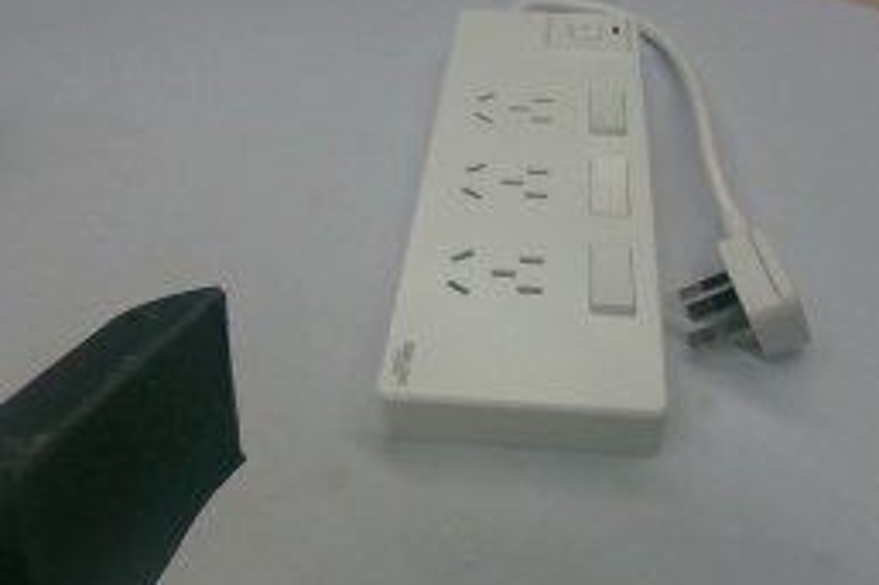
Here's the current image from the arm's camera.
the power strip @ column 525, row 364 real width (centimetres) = 8.3
